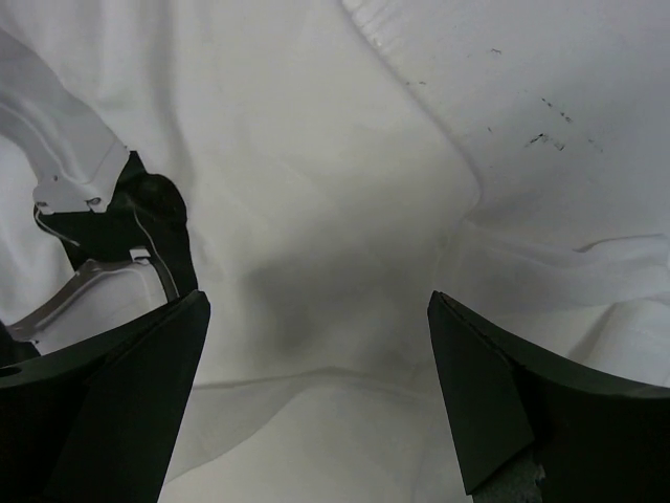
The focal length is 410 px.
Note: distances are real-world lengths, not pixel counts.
distance from the spot at pixel (551, 66) to the spot at pixel (362, 344) - 13.6 centimeters
distance camera to the spot at pixel (265, 359) - 19.5 centimeters
the spot at pixel (577, 351) depth beyond the spot at pixel (551, 66) - 3.3 centimeters
lens-to-spot at pixel (362, 344) distance - 18.9 centimeters
